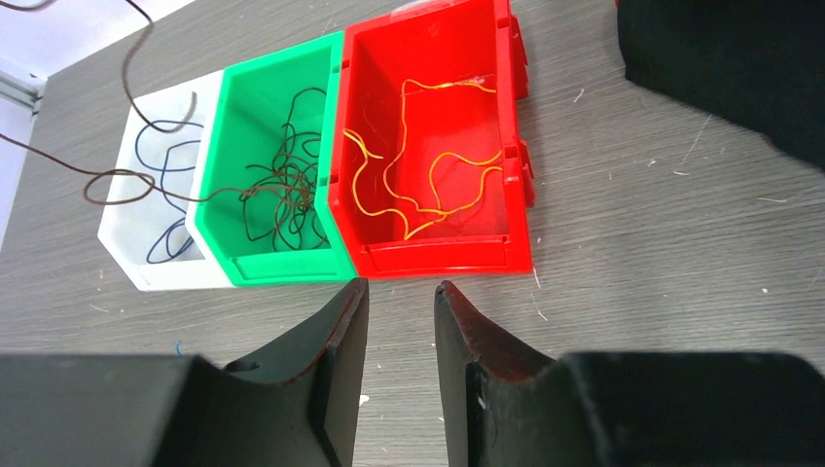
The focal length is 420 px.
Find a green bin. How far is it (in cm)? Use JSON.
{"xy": [290, 257], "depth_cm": 31.5}
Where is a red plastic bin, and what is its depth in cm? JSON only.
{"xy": [439, 43], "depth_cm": 30.7}
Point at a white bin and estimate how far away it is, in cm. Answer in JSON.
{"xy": [135, 223], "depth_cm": 38.8}
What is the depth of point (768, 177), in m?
0.245
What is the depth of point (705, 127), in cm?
26.6
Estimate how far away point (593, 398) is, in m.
0.032
